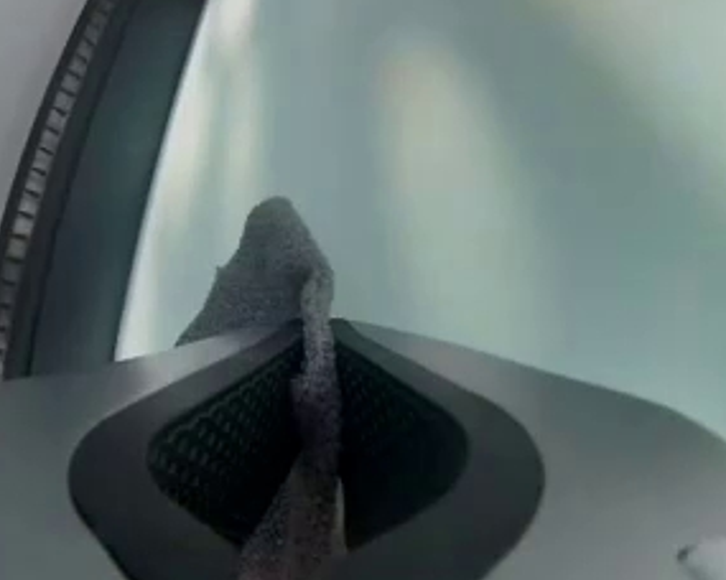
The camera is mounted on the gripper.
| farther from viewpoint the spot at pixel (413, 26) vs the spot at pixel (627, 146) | the spot at pixel (413, 26) |
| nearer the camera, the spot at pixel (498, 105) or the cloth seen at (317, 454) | the spot at pixel (498, 105) |
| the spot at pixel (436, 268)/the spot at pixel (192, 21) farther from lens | the spot at pixel (192, 21) |
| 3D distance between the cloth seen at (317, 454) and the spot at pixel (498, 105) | 11.1 cm |
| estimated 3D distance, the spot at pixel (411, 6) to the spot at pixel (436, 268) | 9.6 cm |
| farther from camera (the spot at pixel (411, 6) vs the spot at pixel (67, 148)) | the spot at pixel (67, 148) |
